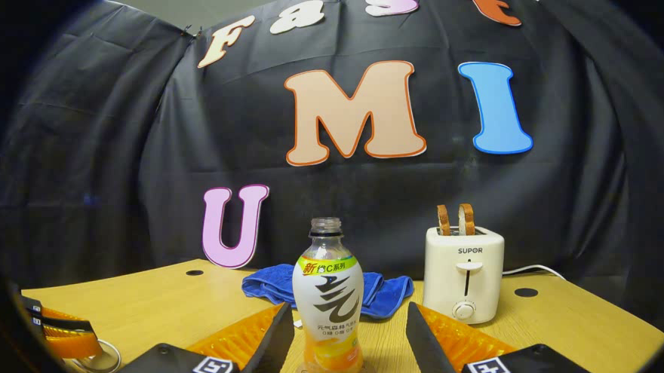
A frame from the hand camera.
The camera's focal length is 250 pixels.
Tell me the distance from the camera to the surface at <293, 166>. Reply in plain English.

71.3 cm or so.

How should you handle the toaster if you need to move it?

Make sure it is unplugged and cool, then grip it by its sides and keep it level.

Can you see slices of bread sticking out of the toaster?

Yes, slices of bread are sticking out of the top of the toaster.

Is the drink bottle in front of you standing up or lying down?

Standing upright

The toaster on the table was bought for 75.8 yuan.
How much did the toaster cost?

The toaster cost 75.8 yuan.

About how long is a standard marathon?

About 42.2 kilometres

